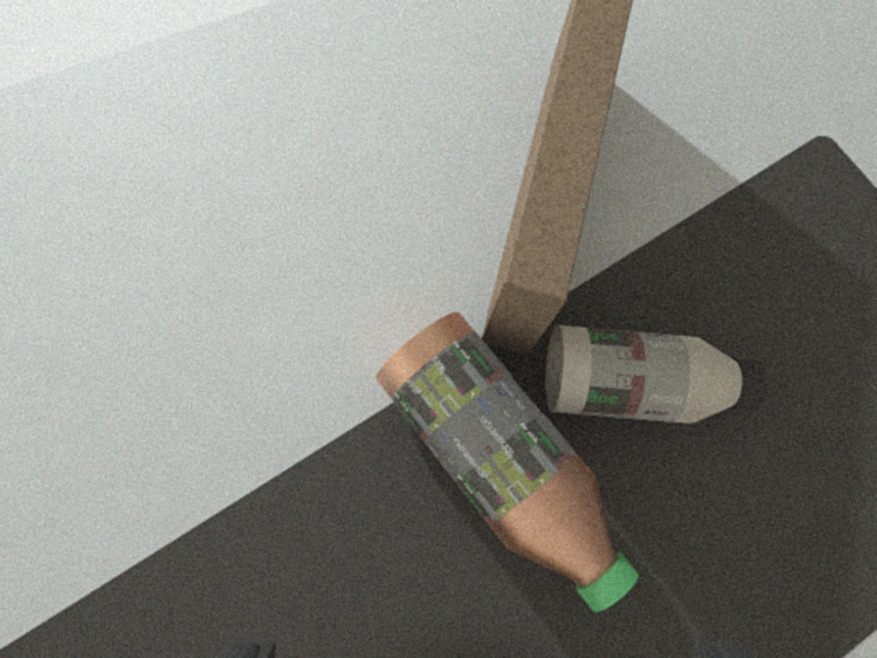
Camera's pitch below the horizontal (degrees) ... 74
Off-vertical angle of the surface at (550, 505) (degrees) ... 84
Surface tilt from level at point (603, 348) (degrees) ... 18
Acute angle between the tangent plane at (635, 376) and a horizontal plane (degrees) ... 15
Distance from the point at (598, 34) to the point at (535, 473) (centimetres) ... 22.7
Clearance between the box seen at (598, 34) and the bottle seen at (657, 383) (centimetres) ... 1.0
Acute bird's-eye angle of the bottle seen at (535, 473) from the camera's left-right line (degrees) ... 52
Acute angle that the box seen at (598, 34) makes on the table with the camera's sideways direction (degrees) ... 75
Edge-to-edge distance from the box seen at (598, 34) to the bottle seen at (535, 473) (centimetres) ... 0.6
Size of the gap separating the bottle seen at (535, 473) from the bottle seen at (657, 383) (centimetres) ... 0.8
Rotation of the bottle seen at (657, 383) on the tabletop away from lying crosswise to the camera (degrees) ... 4
